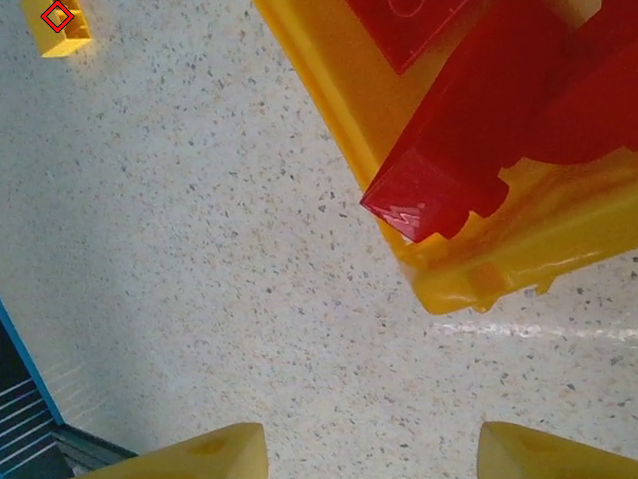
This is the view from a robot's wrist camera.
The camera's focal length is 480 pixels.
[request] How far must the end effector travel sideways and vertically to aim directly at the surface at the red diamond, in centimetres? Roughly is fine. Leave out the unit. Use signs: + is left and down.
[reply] +17, -8
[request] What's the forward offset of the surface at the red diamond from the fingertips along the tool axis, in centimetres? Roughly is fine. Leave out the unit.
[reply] 23
